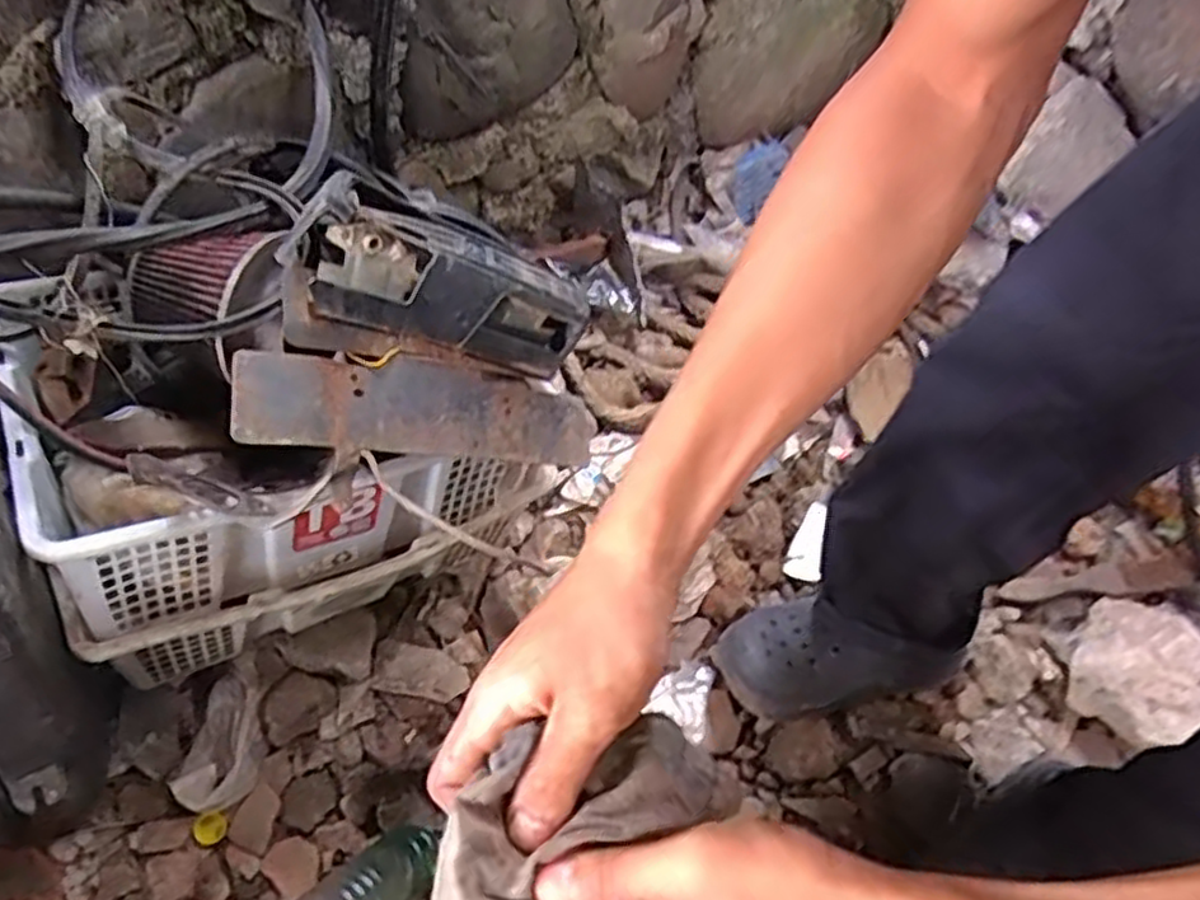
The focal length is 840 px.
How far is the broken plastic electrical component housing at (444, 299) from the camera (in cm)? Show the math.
Edge pixels: (320, 259), (583, 331)
Actual size ≈ 23.3 cm
Size in pixels = √((583 - 320)² + (331 - 259)²) = 273 px
Depth = focal length × actual size / size in pixels = 840 × 23.3 / 273 = 71.7 cm
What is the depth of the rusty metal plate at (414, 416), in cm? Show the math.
Edge pixels: (231, 396), (594, 421)
Actual size ≈ 31.4 cm
Size in pixels = √((594 - 231)² + (421 - 396)²) = 364 px
Depth = focal length × actual size / size in pixels = 840 × 31.4 / 364 = 72.5 cm
